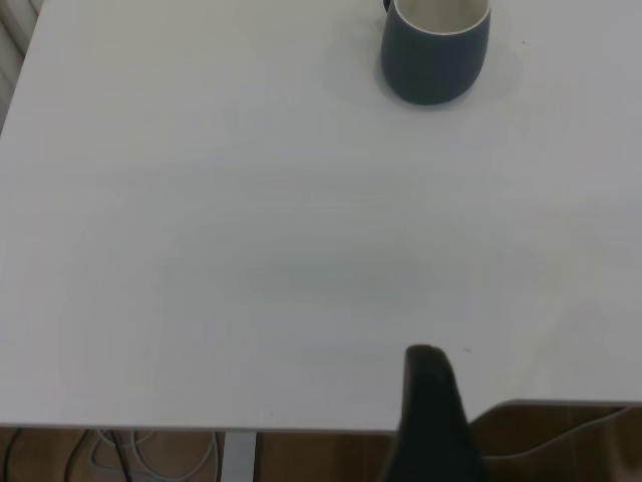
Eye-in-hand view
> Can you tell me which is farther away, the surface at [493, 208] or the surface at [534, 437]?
The surface at [534, 437]
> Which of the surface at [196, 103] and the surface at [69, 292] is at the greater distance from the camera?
The surface at [196, 103]
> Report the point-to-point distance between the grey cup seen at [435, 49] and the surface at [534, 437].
82.5 cm
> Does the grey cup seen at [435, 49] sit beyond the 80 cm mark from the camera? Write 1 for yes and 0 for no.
0
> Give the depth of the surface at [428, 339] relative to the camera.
44.9 cm
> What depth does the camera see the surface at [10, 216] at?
50.5 cm
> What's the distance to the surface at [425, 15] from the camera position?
53.6 cm
